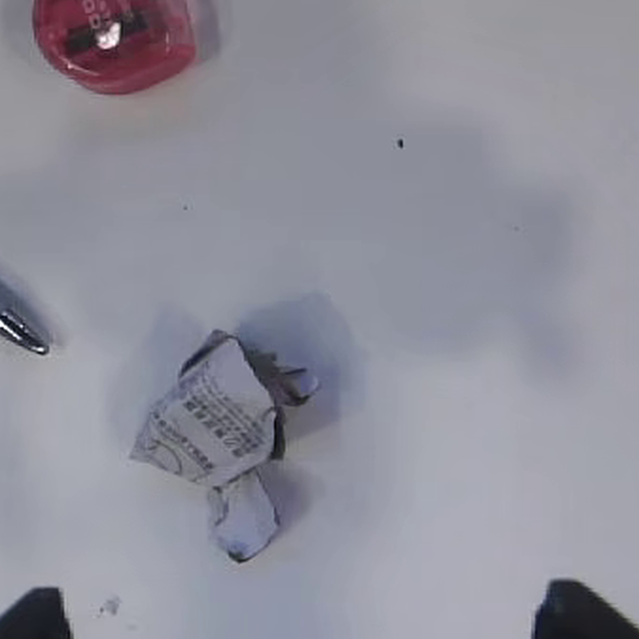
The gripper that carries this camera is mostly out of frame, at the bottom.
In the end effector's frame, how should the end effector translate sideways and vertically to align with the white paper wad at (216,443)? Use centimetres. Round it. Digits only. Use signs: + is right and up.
[-2, -4]
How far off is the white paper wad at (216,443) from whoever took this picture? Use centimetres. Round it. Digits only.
26
